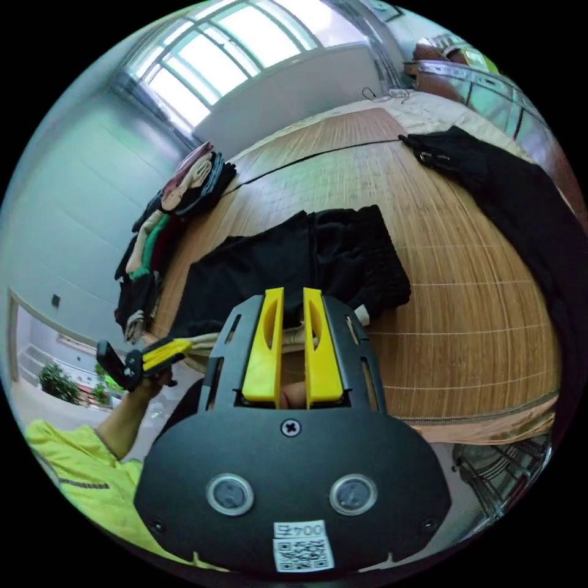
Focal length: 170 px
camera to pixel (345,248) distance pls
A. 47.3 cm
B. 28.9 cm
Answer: B
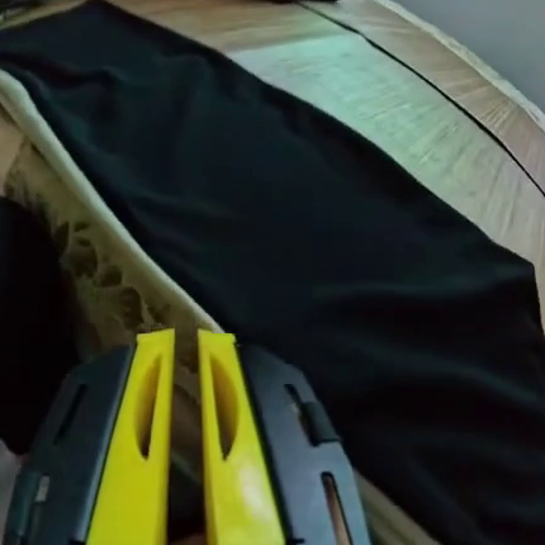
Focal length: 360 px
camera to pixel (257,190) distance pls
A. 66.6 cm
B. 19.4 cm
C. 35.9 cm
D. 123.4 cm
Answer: C
